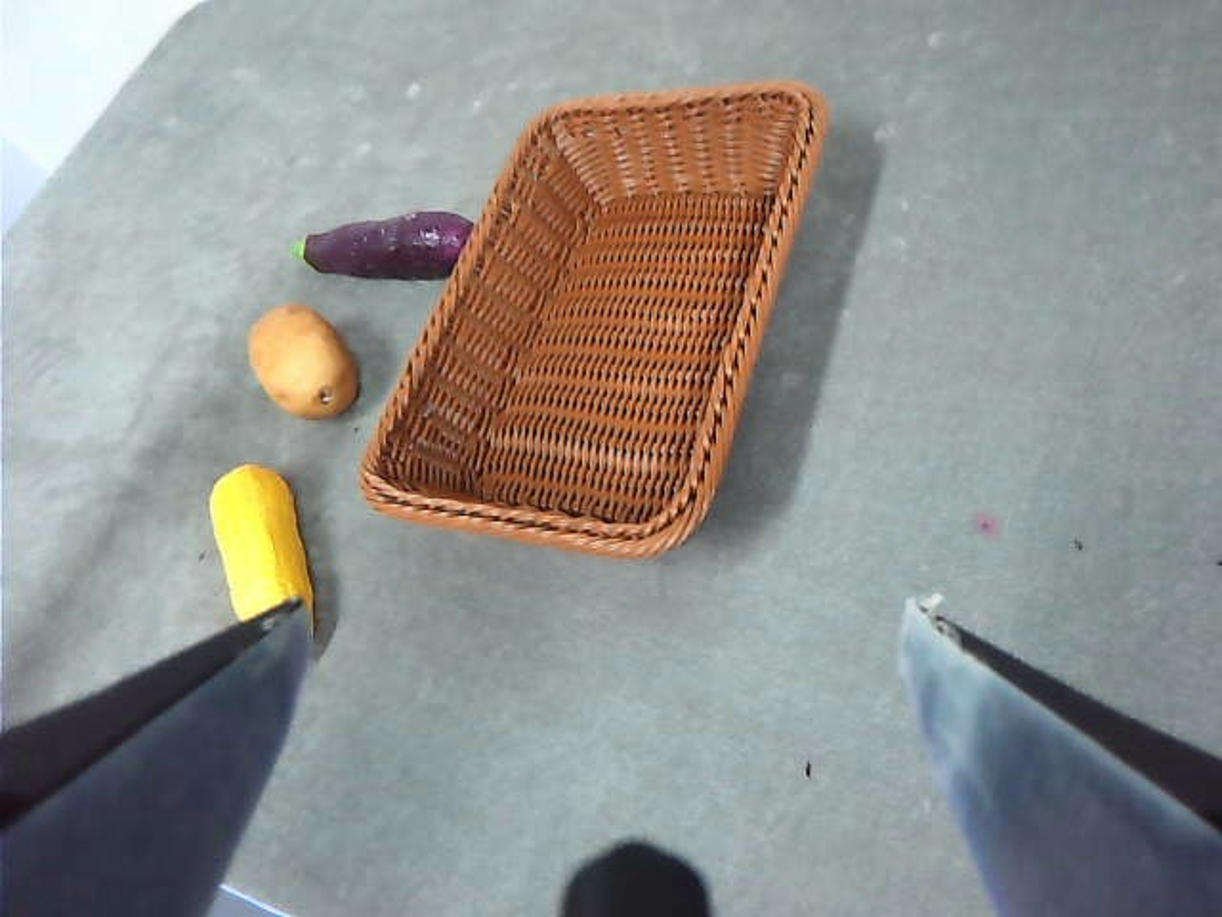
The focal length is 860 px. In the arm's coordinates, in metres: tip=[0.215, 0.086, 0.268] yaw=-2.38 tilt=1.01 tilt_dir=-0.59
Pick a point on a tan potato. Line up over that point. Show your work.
Tan potato: at (302, 362)
Spot straight below the gripper: (832, 884)
Offset right in the image ≈ -0.273 m
Offset up in the image ≈ 0.288 m
Image right, in the arm's axes = (cos(yaw), sin(yaw)) = (cos(-2.38), sin(-2.38)) = (-0.724, -0.690)
Image up, in the arm's axes = (-sin(yaw), cos(yaw)) = (0.690, -0.724)
Move = offset right × image right + offset up × image up = -0.273 × (-0.724, -0.690) + 0.288 × (0.690, -0.724) = (0.396, -0.020) m
Goal = tip + move = (0.215, 0.086) + (0.396, -0.020) = (0.611, 0.066) m
Length of the move = √(0.396² + (-0.020)²) = 0.397 m
Lined up already (within 0.02 m)? 0.397 ≥ 0.02, so no
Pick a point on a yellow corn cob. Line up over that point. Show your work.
Yellow corn cob: at (260, 541)
Spot straight below the gripper: (832, 884)
Offset right in the image ≈ -0.288 m
Offset up in the image ≈ 0.179 m
Image right, in the arm's axes = (cos(yaw), sin(yaw)) = (cos(-2.38), sin(-2.38)) = (-0.724, -0.690)
Image up, in the arm's axes = (-sin(yaw), cos(yaw)) = (0.690, -0.724)
Move = offset right × image right + offset up × image up = -0.288 × (-0.724, -0.690) + 0.179 × (0.690, -0.724) = (0.332, 0.069) m
Goal = tip + move = (0.215, 0.086) + (0.332, 0.069) = (0.547, 0.155) m
Length of the move = √(0.332² + 0.069²) = 0.339 m
Lined up already (within 0.02 m)? 0.339 ≥ 0.02, so no
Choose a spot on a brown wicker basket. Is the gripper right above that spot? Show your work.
Brown wicker basket: at (606, 312)
Spot straight below the gripper: (832, 884)
Offset right in the image ≈ -0.090 m
Offset up in the image ≈ 0.307 m
Image right, in the arm's axes = (cos(yaw), sin(yaw)) = (cos(-2.38), sin(-2.38)) = (-0.724, -0.690)
Image up, in the arm's axes = (-sin(yaw), cos(yaw)) = (0.690, -0.724)
Move = offset right × image right + offset up × image up = -0.090 × (-0.724, -0.690) + 0.307 × (0.690, -0.724) = (0.277, -0.160) m
Goal = tip + move = (0.215, 0.086) + (0.277, -0.160) = (0.492, -0.074) m
Length of the move = √(0.277² + (-0.160)²) = 0.320 m
Lined up (within 0.02 m)? 0.320 ≥ 0.02, so no
